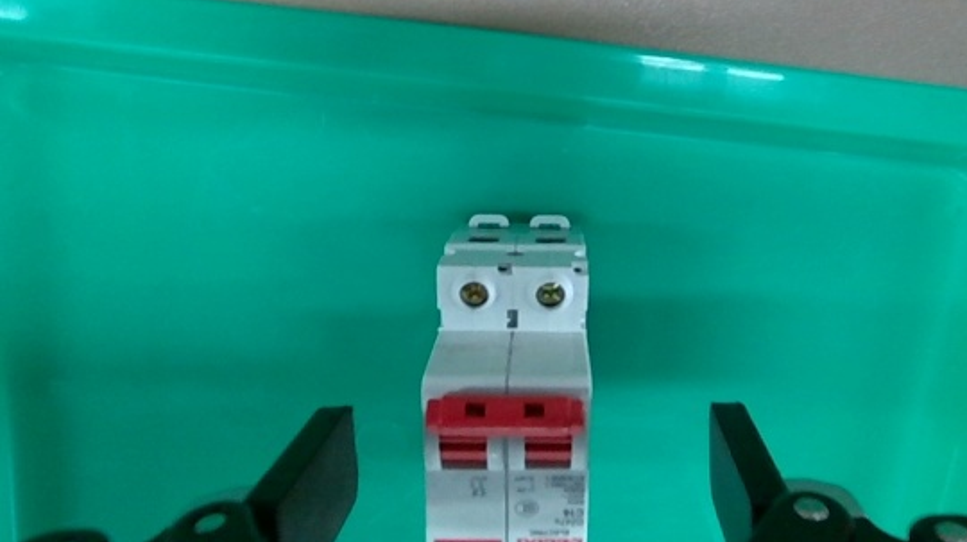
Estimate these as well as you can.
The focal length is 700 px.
Which is it in the photo: is the breaker to the left or to the right of the green tray @ (872, 260)?
A. right
B. left
=> B. left
Pick farther or closer: relative to the camera, which way must the breaker move to reach the green tray @ (872, 260)?
A. farther
B. closer
=> A. farther
Toward the breaker, does the green tray @ (872, 260) need to move up or down in the image?
A. down
B. up
=> A. down
